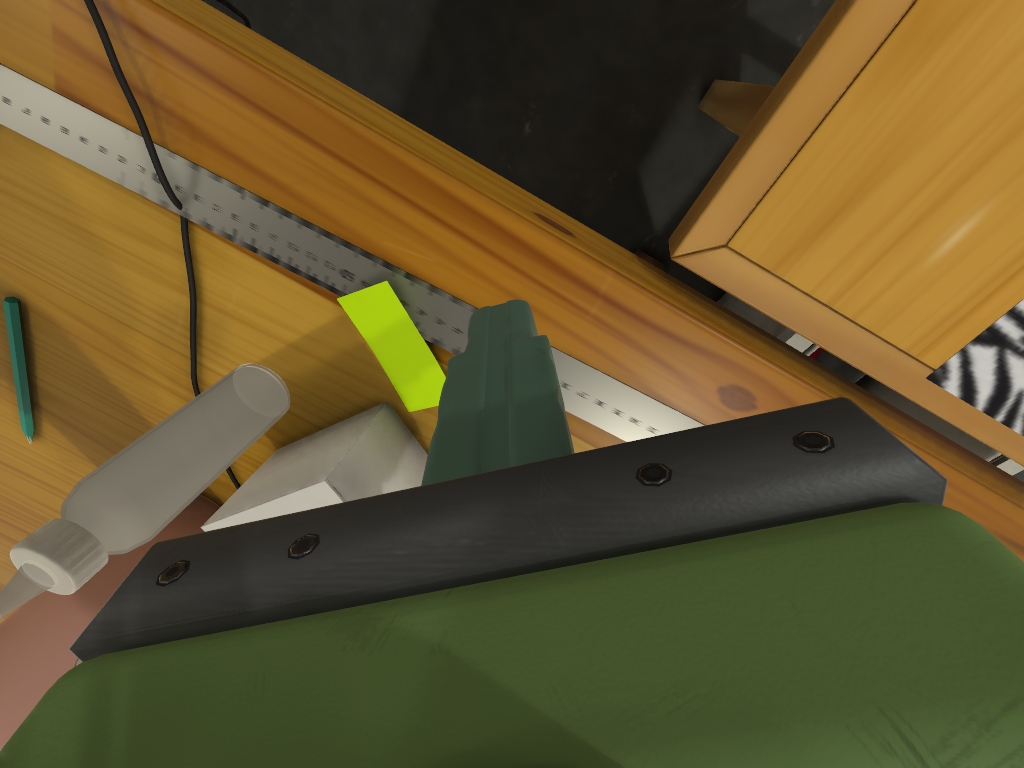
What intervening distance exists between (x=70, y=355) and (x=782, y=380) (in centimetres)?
42.1

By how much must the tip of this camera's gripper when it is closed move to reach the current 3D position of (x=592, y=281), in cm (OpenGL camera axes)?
(3.8, 2.8, -4.2)

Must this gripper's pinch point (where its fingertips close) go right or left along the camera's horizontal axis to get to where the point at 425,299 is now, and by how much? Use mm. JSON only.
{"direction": "left", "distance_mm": 40}

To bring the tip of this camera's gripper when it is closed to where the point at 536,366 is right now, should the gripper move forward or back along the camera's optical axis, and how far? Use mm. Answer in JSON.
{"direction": "back", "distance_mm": 57}

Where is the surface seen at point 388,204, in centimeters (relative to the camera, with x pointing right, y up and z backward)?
(-5.6, 8.1, -23.0)

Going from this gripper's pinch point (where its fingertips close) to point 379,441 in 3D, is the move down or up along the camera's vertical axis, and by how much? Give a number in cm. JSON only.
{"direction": "down", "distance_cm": 4.9}

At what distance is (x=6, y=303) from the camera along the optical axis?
0.308m

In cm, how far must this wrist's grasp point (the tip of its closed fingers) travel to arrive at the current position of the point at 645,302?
7.6

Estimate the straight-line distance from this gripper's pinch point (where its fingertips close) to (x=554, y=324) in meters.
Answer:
0.062

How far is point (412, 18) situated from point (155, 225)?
804 mm

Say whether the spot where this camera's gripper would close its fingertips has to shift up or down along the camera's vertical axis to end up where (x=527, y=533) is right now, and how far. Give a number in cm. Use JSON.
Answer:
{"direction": "down", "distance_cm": 3.7}

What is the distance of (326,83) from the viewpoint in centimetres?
23.2

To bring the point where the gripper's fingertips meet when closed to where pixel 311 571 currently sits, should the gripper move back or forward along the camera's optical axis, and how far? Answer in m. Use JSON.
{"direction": "back", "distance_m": 0.117}

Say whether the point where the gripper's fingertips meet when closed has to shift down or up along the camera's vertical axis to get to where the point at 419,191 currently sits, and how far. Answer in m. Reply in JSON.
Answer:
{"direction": "up", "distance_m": 0.066}

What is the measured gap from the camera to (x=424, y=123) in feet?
3.095

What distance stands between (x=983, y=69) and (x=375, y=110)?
0.233 meters

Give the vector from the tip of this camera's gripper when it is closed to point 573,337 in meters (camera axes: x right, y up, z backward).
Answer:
(0.031, 0.004, -0.058)

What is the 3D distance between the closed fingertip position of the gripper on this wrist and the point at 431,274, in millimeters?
77

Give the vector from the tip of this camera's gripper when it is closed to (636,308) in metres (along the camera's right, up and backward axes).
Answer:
(0.058, 0.016, -0.044)

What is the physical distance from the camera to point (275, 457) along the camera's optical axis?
316mm
